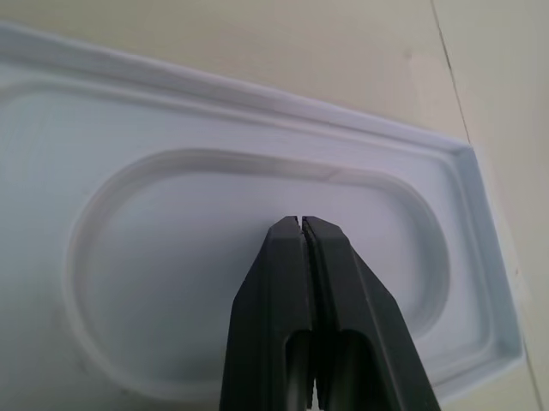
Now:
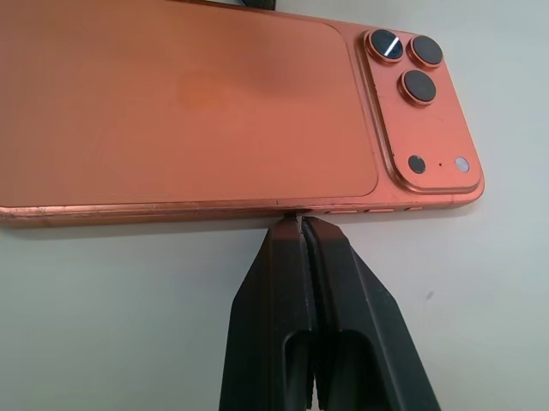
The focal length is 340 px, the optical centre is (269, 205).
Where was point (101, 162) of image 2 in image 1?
out of view
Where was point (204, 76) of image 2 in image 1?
out of view
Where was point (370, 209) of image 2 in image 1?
out of view
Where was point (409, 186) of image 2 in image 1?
out of view
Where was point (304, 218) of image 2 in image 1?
on the gripper
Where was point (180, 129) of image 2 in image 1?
out of view
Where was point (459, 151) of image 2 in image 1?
out of view
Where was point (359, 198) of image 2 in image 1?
out of view
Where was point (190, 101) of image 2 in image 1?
out of view
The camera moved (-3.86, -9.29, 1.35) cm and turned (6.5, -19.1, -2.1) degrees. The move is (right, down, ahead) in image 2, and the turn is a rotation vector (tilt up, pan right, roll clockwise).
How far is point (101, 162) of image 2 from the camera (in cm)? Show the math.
Same point in image 1: out of view, so can't triangulate
Depth by eye ≈ 8.4 cm
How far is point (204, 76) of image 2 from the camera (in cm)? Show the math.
Same point in image 1: out of view, so can't triangulate
Depth by eye ≈ 9.9 cm
